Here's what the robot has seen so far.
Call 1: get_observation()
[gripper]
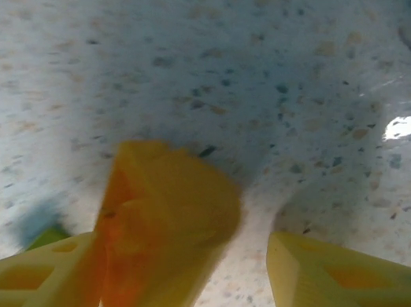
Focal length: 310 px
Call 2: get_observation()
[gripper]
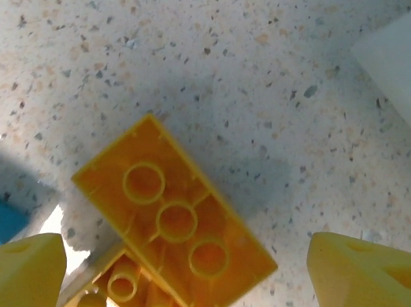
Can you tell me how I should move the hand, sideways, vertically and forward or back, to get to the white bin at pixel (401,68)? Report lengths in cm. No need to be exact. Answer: 6 to the right, 5 up and 1 forward
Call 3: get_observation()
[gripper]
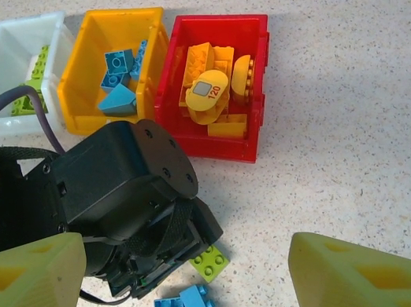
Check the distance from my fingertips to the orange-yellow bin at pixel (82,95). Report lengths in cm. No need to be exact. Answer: 39
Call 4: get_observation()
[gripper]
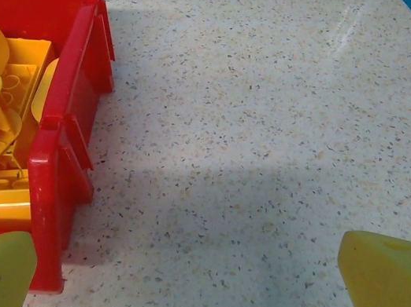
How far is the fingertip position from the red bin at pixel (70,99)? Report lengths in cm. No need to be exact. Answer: 8
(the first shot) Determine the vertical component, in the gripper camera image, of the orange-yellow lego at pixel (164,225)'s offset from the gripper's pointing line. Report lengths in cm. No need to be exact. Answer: 2 up
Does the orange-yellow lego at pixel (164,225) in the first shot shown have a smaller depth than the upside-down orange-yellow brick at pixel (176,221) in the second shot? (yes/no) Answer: Yes.
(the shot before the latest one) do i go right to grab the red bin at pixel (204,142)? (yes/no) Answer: Yes.
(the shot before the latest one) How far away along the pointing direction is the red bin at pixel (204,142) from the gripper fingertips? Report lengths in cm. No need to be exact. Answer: 26
